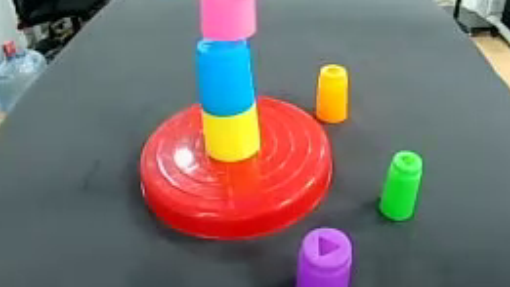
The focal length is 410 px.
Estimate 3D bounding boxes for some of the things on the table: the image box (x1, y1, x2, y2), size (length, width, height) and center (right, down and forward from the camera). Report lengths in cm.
1. green plastic cylinder: [379, 150, 422, 223]; [2.7, 2.4, 5.1]; [11.2, 3.4, 30.6] cm

